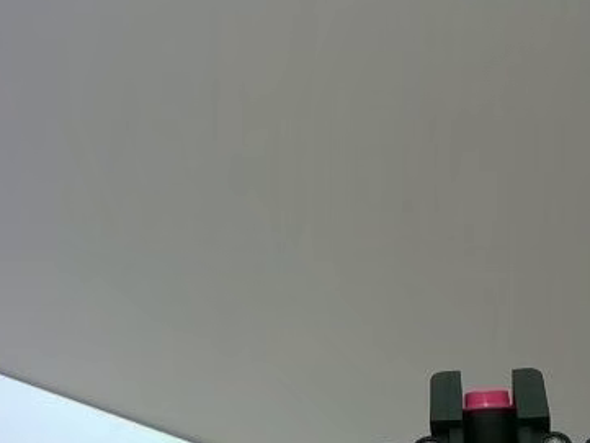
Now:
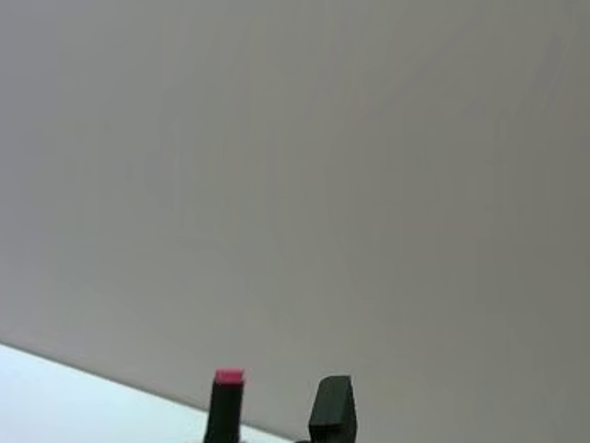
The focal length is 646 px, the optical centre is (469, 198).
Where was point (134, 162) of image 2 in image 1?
[250, 163]
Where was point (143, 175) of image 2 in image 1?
[261, 181]
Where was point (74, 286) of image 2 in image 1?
[161, 328]
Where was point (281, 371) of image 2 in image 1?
out of view
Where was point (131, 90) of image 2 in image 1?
[249, 61]
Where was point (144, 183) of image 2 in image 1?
[263, 192]
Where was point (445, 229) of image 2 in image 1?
out of view
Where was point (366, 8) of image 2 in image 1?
out of view
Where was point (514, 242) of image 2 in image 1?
out of view
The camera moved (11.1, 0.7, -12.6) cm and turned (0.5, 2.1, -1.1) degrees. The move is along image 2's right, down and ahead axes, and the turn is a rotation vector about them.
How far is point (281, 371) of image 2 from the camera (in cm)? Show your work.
Match in image 1: out of view, so can't triangulate
Depth ≈ 45.9 cm
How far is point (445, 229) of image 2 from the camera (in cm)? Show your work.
Match in image 1: out of view, so can't triangulate
Depth ≈ 37.4 cm
